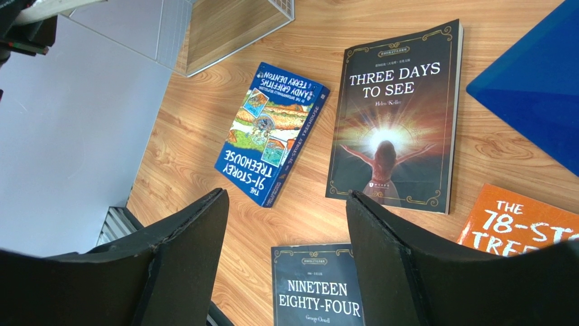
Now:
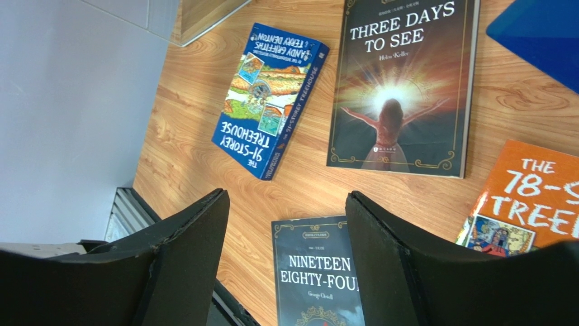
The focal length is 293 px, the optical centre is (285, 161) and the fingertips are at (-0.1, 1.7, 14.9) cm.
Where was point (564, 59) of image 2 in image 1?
[527, 118]
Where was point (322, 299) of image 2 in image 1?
[319, 323]
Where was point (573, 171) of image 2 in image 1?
[537, 213]
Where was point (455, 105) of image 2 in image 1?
[441, 150]
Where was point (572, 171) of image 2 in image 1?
[536, 213]
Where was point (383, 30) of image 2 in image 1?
[379, 79]
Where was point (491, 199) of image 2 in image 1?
[472, 234]
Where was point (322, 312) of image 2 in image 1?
out of view
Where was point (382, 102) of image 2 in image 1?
[377, 142]
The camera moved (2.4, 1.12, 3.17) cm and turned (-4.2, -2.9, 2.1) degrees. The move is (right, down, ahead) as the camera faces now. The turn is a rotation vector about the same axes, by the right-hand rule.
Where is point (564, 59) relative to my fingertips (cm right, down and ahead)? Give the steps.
Match in image 1: (527, 118)
Lens distortion: small
Corrected for the turn = (527, 118) rotated by (4.2, 2.9, -2.1) degrees = (555, 84)
Shift in y = 84 - 59 = 25 px
Pixels from centre = 84 - 161 = -77 px
Depth = (focal length * move down - pixels from centre * move ahead) / shift = (293 * 1.12 - (-77) * 3.17) / 25 = (328.16 - (-244.09)) / 25 = 572.25 / 25 = 22.9 cm
Right of the camera: about 22.0 cm
Down from the camera: about -8.1 cm
Offset = (right, down, depth) - fingertips = (22.0, -8.1, 22.9) - (-0.1, 1.7, 14.9) = (22.1, -9.8, 8.0) cm
Is that point where the fingertips would close? no
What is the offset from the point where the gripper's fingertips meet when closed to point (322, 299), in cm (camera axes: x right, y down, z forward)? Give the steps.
Match in image 1: (319, 323)
Lens distortion: small
Corrected for the turn = (319, 323) rotated by (4.2, 2.9, -2.1) degrees = (338, 296)
Shift in x = 338 - 322 = 16 px
Pixels from centre = 338 - 285 = 53 px
Depth = (focal length * move right - pixels from centre * move ahead) / shift = (293 * 2.4 - 53 * 3.17) / 16 = (703.2 - 168.01) / 16 = 535.19 / 16 = 33.4 cm
Right of the camera: about 4.2 cm
Down from the camera: about 15.9 cm
Offset = (right, down, depth) - fingertips = (4.2, 15.9, 33.4) - (-0.1, 1.7, 14.9) = (4.3, 14.2, 18.5) cm
Is that point where the fingertips would close? no
